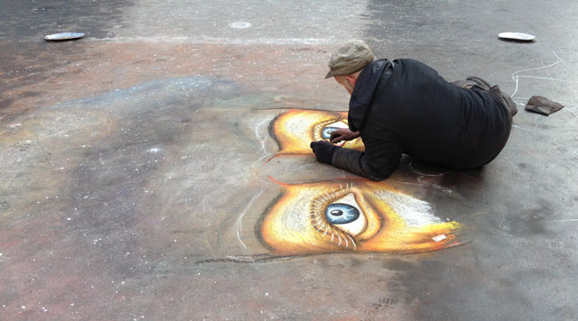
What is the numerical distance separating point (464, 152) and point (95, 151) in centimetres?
270

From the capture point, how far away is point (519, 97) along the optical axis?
425 centimetres

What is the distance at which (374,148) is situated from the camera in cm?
288

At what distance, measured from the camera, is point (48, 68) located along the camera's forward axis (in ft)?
17.0

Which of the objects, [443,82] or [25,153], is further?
[25,153]

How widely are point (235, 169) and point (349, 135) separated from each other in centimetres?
87

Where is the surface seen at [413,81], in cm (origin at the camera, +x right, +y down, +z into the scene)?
(74, -47, 271)

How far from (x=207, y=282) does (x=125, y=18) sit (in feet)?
19.8

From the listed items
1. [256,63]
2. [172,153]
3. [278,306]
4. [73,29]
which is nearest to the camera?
[278,306]

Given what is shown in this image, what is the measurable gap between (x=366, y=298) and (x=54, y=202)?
2.08m

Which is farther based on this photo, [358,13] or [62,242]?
[358,13]

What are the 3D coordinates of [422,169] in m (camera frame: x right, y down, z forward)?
(0.93, 0.07, 3.18)

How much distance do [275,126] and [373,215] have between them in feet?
4.57

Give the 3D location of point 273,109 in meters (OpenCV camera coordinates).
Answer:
(-0.14, -0.46, 4.14)

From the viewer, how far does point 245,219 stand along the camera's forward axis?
9.12ft

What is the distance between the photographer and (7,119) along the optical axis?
13.3 ft

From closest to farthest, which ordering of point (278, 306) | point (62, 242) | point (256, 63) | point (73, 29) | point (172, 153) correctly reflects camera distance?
point (278, 306) < point (62, 242) < point (172, 153) < point (256, 63) < point (73, 29)

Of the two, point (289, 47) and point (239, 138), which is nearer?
point (239, 138)

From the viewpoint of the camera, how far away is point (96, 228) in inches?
108

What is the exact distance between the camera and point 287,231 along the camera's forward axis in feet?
8.77

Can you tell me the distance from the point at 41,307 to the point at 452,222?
7.40ft

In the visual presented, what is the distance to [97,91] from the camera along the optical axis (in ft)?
15.0

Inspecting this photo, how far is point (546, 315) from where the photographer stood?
212 cm
